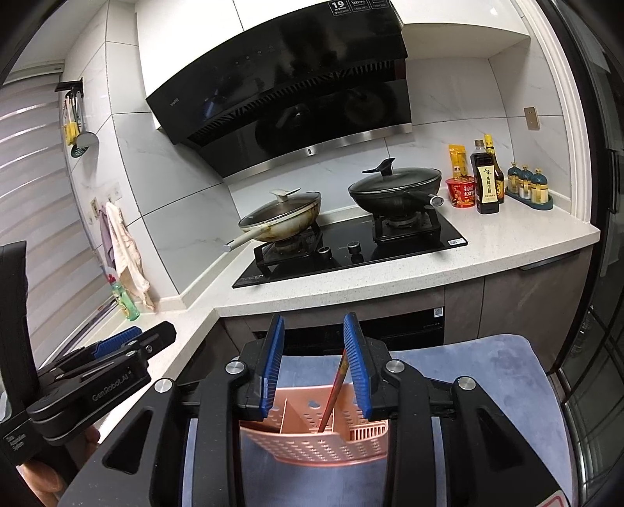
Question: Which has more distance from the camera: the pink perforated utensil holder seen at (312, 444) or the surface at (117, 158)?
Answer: the surface at (117, 158)

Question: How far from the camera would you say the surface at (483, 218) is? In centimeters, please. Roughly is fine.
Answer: 68 centimeters

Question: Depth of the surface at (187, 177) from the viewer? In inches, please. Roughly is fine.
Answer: 34 inches

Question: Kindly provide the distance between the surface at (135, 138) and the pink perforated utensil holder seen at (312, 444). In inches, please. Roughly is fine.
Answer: 38 inches

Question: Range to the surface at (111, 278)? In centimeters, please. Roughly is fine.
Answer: 76 centimeters

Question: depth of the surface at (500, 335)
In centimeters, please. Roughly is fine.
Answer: 36 centimeters

